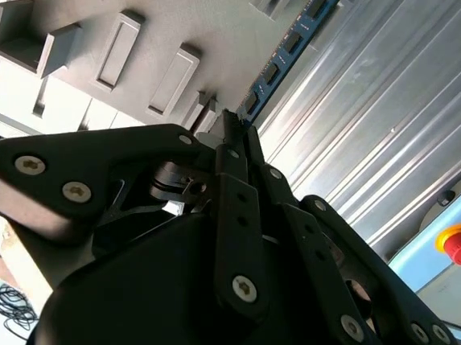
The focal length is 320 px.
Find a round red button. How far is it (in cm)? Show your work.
Pixel: (457, 245)
Edge pixels: (456, 233), (456, 263)
Apparent size = 263 - 233 = 30 px
Real size ~ 2.6 cm
Depth = focal length * real size / apparent size = 320 * 2.6 / 30 = 27.7 cm
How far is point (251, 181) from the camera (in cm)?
12.6
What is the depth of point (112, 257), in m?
0.065
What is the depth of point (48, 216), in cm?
6.7
